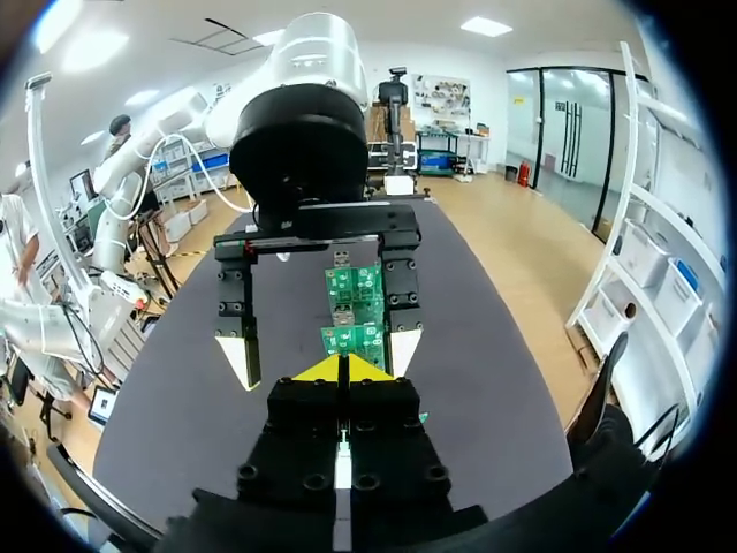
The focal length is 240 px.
What's the length of the vector from the surface at (502,452) to the surface at (386,334)? A rough figure will do.
Approx. 226mm.
What's the length of the vector from the surface at (241,122) to the surface at (387,269)? A rough figure will do.
Approx. 114mm.
What's the length of the vector from the surface at (526,137) to the surface at (544,333)? A rough figure will do.
Approx. 3753mm.
For the surface at (526,137) and the surface at (544,333), how much farther from the camera is the first? A rough figure will do.
Approx. 1879mm.
How do the surface at (386,334) and the surface at (502,452) compare, which is closer to the camera?
The surface at (386,334).
How far away from the viewer does the surface at (268,101) sit? A rough figure will do.
Approx. 81mm.
From where the camera sits, does the surface at (241,122) lie nearer than the surface at (387,269)?
Yes.
